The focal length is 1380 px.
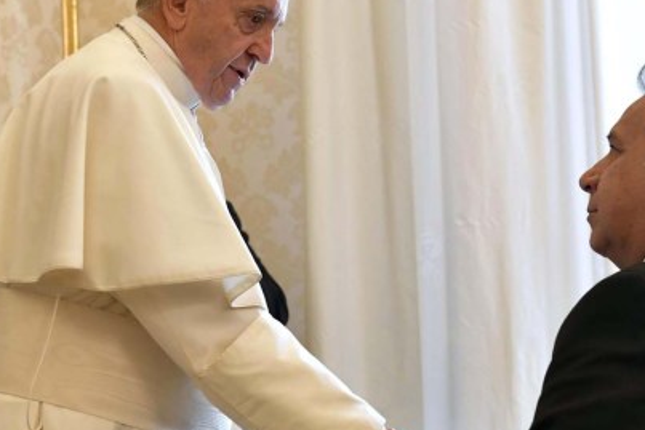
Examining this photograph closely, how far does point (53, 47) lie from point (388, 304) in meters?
1.59

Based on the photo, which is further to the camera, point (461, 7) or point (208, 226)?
point (461, 7)

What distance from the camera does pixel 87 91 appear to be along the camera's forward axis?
8.67 ft

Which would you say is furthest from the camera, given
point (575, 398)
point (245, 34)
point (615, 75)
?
point (615, 75)

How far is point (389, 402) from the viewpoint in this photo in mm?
4452

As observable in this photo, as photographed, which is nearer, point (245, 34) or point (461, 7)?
point (245, 34)

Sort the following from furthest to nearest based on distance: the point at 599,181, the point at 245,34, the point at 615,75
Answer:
1. the point at 615,75
2. the point at 245,34
3. the point at 599,181

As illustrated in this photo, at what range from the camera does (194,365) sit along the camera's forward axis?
99.3 inches

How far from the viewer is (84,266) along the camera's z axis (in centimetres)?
253

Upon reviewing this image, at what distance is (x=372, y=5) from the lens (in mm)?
4607

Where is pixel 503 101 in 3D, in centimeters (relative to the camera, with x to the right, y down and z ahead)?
(58, -36, 437)

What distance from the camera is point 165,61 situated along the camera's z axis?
286cm

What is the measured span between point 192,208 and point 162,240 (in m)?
0.10

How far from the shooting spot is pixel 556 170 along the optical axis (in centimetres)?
433

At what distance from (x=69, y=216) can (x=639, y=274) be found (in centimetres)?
103

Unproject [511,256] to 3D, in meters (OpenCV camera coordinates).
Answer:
(0.59, 0.13, 4.31)

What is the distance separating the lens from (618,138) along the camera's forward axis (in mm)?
2465

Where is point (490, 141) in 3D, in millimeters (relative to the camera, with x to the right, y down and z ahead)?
(533, -234, 4359)

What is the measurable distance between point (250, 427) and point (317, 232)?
1.96 meters

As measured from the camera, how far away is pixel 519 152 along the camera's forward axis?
435 cm

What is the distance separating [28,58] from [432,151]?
4.75ft

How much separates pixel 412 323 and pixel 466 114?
699 millimetres
